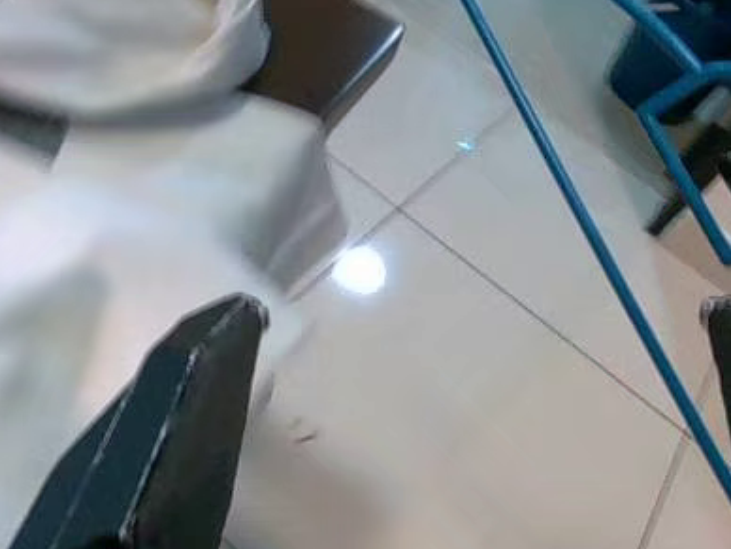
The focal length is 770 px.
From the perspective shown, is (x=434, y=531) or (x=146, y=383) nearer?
(x=146, y=383)

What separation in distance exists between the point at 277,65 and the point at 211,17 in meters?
0.030

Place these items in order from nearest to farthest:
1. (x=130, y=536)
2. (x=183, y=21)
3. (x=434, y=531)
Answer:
1. (x=130, y=536)
2. (x=183, y=21)
3. (x=434, y=531)

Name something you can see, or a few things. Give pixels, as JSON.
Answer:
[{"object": "hanger", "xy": [573, 206]}]

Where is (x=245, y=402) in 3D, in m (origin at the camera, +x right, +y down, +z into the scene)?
(-0.016, 0.018, 0.109)

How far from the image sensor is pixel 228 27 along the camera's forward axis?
0.260 m

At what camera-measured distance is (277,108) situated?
278 millimetres

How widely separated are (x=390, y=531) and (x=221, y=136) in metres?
0.749

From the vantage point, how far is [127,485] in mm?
74

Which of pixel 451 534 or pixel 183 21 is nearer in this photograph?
pixel 183 21

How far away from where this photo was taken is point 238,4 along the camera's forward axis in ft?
0.863

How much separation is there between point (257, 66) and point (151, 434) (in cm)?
22.4

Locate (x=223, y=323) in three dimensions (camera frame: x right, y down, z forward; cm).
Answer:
(-1.8, 0.6, 9.9)

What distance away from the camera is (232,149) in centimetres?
26.0

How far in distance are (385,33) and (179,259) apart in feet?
0.560

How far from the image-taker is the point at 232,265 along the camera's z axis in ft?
0.681

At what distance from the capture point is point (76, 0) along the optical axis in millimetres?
257

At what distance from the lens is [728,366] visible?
0.338 ft
